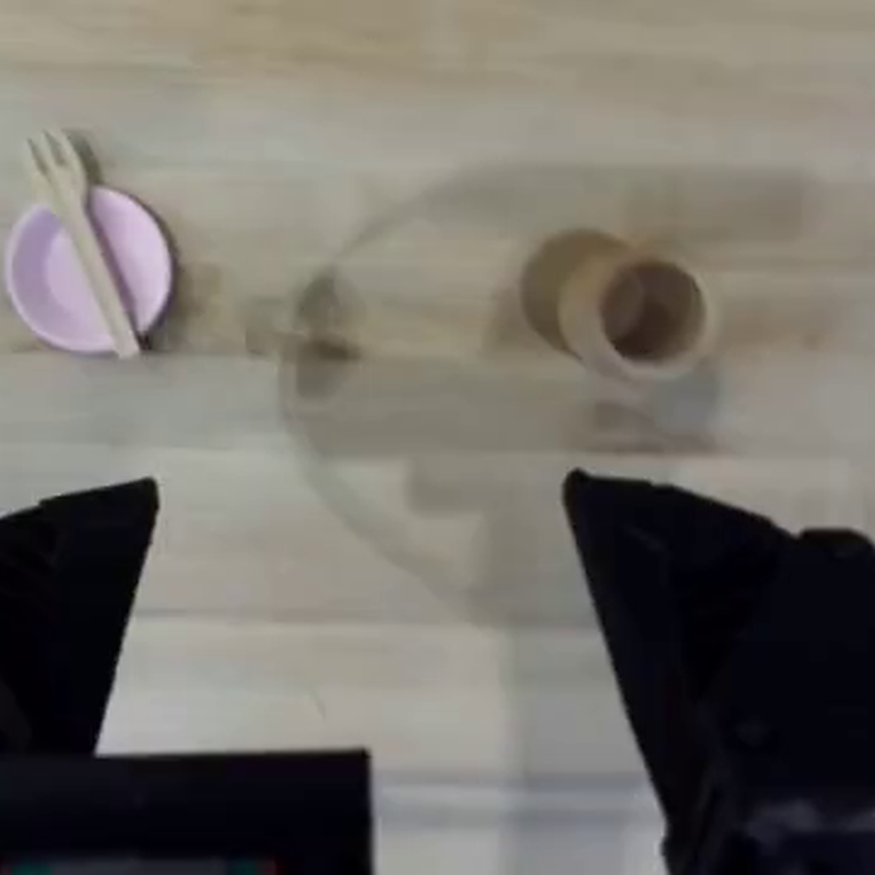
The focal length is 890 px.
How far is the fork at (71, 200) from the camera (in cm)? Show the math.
Real size ~ 10.3 cm
Opposite edges: (37, 133), (133, 324)
Size in pixels = sqrt((133 - 37)**2 + (324 - 133)**2) = 214 px
Distance from the camera = focal length * real size / size in pixels = 890 * 10.3 / 214 = 42.8 cm
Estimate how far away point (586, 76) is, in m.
0.418
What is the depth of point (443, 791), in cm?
46.4
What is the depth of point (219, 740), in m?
0.465
